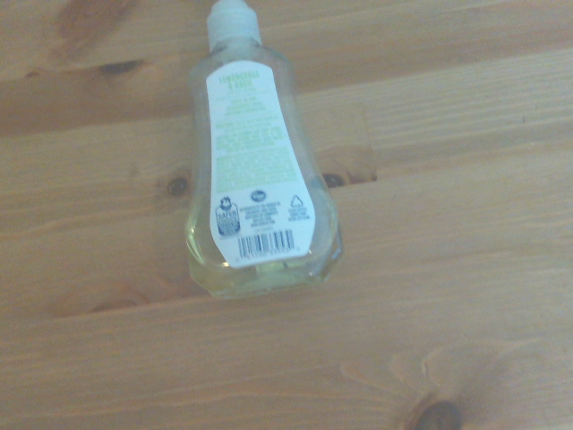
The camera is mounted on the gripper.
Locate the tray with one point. Not in the image
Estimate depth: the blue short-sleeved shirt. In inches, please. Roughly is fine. Blue short-sleeved shirt not found
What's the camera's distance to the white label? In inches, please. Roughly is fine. Around 10 inches
